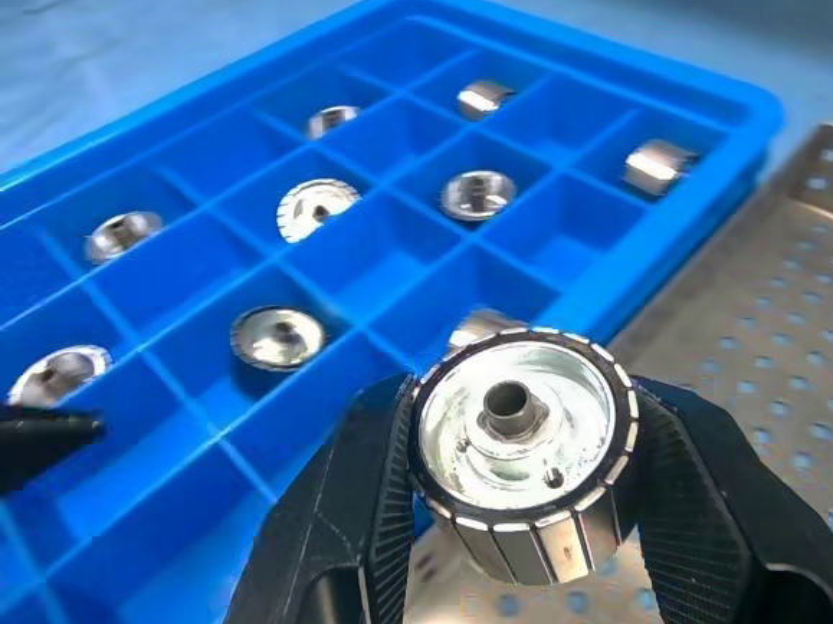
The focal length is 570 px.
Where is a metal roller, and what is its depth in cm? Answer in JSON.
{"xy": [521, 468], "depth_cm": 8.0}
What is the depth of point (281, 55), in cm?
28.4
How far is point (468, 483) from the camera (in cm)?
8.2
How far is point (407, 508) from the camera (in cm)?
7.9
